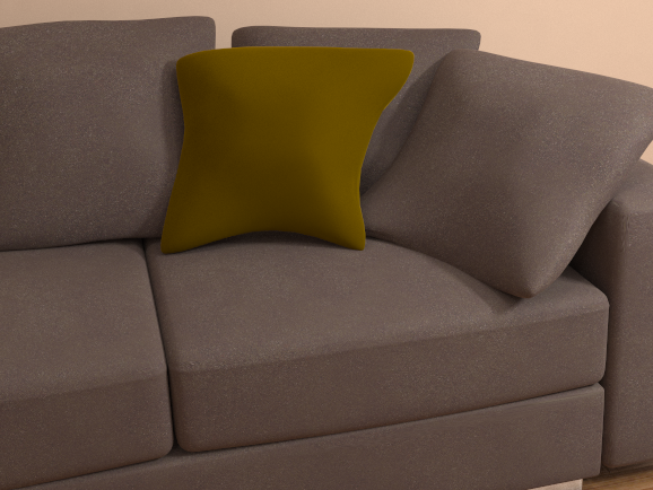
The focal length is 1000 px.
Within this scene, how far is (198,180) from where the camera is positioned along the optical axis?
261cm

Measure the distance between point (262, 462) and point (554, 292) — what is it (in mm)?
769

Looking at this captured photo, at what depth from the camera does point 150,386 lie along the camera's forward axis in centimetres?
211

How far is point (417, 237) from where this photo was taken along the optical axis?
2.50 m

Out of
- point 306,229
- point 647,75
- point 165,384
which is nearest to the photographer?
point 165,384

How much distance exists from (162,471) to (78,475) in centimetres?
17

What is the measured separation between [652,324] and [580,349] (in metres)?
0.19

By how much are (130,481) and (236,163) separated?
0.83m

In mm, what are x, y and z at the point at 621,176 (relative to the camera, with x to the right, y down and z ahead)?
(682, -158, 2282)

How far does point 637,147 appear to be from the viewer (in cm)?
229

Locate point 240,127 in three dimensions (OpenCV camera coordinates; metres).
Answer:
(-0.22, -0.30, 2.55)

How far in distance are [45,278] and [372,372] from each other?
0.85 m

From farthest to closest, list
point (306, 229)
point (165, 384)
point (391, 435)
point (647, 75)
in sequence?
point (647, 75)
point (306, 229)
point (391, 435)
point (165, 384)

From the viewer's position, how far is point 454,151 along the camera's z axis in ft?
8.17

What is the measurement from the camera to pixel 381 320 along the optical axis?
222cm

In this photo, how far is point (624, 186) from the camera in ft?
7.76

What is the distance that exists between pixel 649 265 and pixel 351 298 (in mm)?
695

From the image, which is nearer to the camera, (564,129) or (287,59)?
(564,129)

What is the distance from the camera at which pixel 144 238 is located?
2.86 meters

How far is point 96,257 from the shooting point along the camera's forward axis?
2.63 m

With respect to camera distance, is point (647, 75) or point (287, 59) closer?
point (287, 59)

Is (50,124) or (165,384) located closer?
(165,384)

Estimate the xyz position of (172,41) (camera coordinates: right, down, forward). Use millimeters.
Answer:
(-433, -574, 2816)
